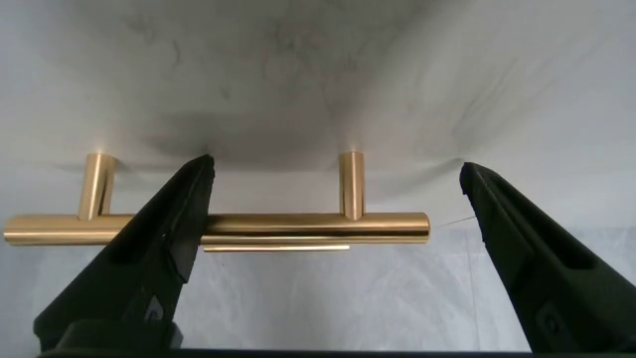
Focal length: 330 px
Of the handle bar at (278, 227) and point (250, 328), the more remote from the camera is point (250, 328).
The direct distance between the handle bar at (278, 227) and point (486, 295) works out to 468 mm.
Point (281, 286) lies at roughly 500 mm from the camera.
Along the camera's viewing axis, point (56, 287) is 462 mm out.
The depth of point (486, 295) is 489 mm.
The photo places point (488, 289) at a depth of 491 mm.
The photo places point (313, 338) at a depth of 484 mm.
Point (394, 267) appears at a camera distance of 493 mm.
